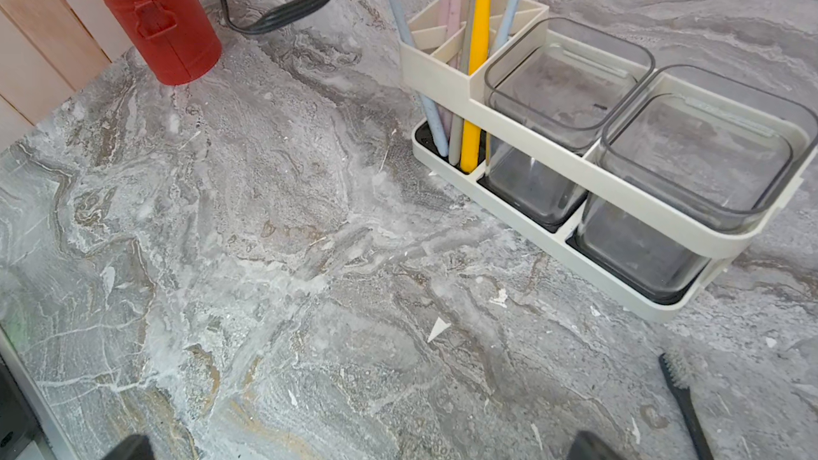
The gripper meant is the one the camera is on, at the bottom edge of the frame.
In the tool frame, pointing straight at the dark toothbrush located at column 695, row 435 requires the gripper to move down.
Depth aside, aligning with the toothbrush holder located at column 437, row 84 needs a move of 2 inches right and 1 inch up.
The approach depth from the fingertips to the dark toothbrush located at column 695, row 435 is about 4 inches.
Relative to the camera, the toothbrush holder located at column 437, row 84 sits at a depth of 12 inches.
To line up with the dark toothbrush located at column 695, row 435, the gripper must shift right.
